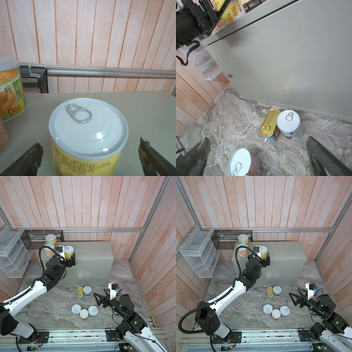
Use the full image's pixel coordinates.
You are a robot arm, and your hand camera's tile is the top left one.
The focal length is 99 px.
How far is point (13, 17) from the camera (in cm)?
31.7
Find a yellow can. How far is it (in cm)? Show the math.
Location: (89, 129)
Opposite edges: (51, 137), (128, 137)
Span in the image = 128 − 51 = 77 px
Actual span ≈ 6.5 cm
Distance from the camera = focal length × actual span / span in the image = 99 × 6.5 / 77 = 8.4 cm
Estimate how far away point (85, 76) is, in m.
0.459
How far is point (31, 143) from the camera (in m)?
0.136
